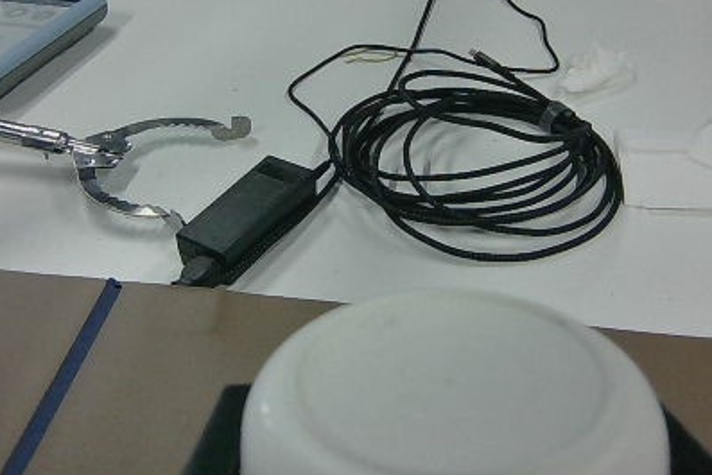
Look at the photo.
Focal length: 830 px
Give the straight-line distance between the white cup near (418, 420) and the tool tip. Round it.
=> Approximately 2 inches.
